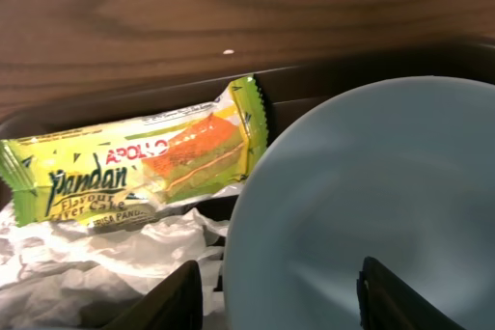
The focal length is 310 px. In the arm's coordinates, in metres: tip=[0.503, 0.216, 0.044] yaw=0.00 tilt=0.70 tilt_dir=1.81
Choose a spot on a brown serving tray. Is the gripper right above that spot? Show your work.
Brown serving tray: pixel (482, 59)
Going straight down, the gripper lands at: (288, 279)
Error right in the image ≈ 0.091 m
Error up in the image ≈ 0.099 m
Image right, in the arm's axes = (cos(yaw), sin(yaw)) = (cos(0.00), sin(0.00)) = (1.000, 0.000)
Image up, in the arm's axes = (-sin(yaw), cos(yaw)) = (0.000, 1.000)
Move = error right × image right + error up × image up = 0.091 × (1.000, 0.000) + 0.099 × (0.000, 1.000) = (0.091, 0.099) m
New position = tip + move = (0.503, 0.216) + (0.091, 0.099) = (0.594, 0.315) m
Distance to move = √(0.091² + 0.099²) = 0.134 m
Lined up (within 0.02 m)? 0.134 ≥ 0.02, so no
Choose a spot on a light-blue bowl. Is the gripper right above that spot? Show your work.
Light-blue bowl: pixel (423, 177)
Going straight down, the gripper lands at: (288, 279)
Error right in the image ≈ 0.054 m
Error up in the image ≈ 0.040 m
Image right, in the arm's axes = (cos(yaw), sin(yaw)) = (cos(0.00), sin(0.00)) = (1.000, 0.000)
Image up, in the arm's axes = (-sin(yaw), cos(yaw)) = (0.000, 1.000)
Move = error right × image right + error up × image up = 0.054 × (1.000, 0.000) + 0.040 × (0.000, 1.000) = (0.054, 0.040) m
New position = tip + move = (0.503, 0.216) + (0.054, 0.040) = (0.557, 0.256) m
Distance to move = √(0.054² + 0.040²) = 0.067 m
Lined up (within 0.02 m)? 0.067 ≥ 0.02, so no
